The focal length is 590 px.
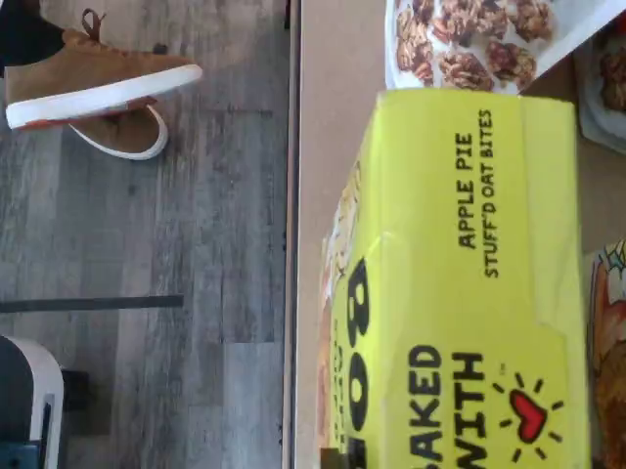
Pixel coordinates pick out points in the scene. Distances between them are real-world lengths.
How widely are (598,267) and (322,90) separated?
15.8 centimetres

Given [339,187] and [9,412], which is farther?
[9,412]

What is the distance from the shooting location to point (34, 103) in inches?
35.76

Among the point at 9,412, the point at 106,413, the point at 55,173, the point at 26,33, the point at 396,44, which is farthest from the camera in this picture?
the point at 55,173

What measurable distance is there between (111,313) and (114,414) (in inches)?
6.47

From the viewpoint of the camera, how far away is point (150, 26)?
44.58 inches

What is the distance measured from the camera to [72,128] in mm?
1071

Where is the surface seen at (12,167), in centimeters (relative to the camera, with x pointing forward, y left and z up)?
(104.4, 54.3, 13.6)

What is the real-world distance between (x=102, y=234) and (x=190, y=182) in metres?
0.175

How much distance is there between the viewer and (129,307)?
0.995 meters

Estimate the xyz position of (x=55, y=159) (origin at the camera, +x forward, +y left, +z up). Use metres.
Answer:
(1.053, 0.472, 0.151)

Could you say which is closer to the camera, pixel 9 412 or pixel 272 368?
pixel 9 412

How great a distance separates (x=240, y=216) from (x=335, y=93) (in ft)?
2.487

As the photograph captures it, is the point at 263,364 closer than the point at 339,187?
No

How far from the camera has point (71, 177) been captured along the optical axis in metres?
1.046

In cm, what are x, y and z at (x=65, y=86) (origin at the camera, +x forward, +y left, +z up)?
(89.8, 38.7, 24.0)

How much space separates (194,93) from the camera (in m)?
1.103

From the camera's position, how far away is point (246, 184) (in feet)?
3.500

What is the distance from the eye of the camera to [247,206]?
1056 mm

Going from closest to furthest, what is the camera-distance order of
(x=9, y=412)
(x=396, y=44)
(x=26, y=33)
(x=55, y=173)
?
(x=396, y=44)
(x=9, y=412)
(x=26, y=33)
(x=55, y=173)

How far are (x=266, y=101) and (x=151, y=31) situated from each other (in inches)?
10.22

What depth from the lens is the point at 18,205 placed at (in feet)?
3.368

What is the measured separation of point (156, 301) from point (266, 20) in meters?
0.581
